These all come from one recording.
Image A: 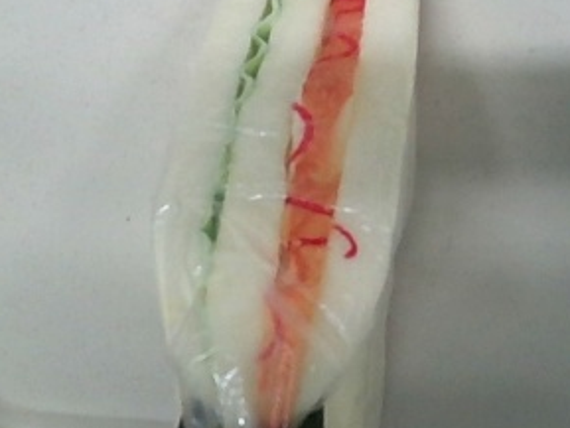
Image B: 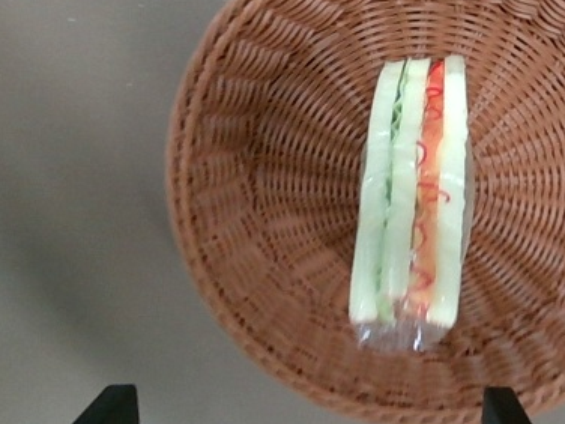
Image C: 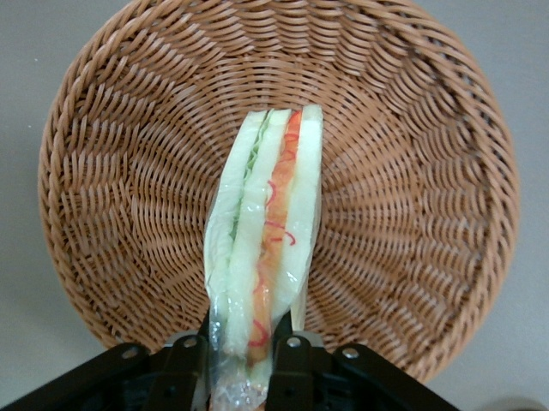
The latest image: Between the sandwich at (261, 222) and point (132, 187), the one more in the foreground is the sandwich at (261, 222).
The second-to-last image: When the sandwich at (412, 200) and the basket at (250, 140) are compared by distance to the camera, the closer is the sandwich.
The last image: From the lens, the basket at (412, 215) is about 23.2 centimeters away.
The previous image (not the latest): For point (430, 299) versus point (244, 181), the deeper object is point (244, 181).
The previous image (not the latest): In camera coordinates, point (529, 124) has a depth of 32.2 centimeters.
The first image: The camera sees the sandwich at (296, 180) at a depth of 14.7 centimeters.
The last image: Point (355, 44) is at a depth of 19.3 centimeters.
